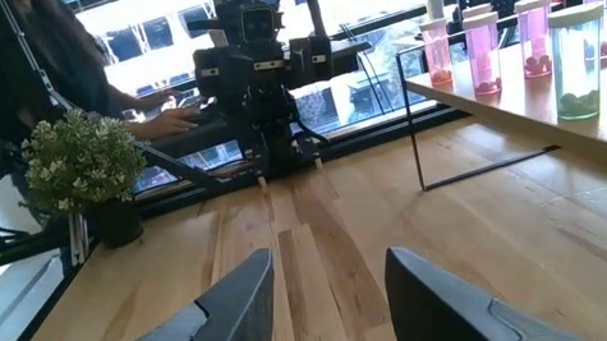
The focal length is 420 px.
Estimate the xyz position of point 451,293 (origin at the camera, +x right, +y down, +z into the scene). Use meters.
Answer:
(0.028, 0.023, 0.078)

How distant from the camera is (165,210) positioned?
0.76m

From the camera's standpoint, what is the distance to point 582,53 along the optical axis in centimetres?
24.0

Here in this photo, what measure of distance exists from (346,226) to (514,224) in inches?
7.39

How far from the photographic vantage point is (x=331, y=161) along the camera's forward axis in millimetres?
760

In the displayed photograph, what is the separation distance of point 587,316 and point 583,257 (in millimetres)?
75

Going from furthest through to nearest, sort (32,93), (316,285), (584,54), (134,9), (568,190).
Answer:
(134,9)
(32,93)
(568,190)
(316,285)
(584,54)

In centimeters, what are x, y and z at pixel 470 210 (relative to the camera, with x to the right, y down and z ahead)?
(19.1, 4.5, 47.4)

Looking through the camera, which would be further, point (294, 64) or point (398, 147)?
point (398, 147)

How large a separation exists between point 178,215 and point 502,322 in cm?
71.0

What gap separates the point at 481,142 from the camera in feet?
2.12

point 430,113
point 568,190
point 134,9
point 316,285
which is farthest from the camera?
point 134,9

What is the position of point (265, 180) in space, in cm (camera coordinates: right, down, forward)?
(-7.0, 1.9, 75.2)

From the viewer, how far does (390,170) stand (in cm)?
64.5

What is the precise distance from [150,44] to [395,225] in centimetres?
314.1

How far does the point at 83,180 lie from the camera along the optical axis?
581mm

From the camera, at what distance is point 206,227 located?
2.091 ft

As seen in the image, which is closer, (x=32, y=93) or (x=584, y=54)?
(x=584, y=54)

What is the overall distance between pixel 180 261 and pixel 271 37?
1.117ft

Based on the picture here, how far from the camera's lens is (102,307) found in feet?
1.63

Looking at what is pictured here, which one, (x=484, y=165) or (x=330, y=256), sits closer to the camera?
(x=330, y=256)

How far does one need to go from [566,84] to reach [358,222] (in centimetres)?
30.2

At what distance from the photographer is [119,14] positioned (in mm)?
3103
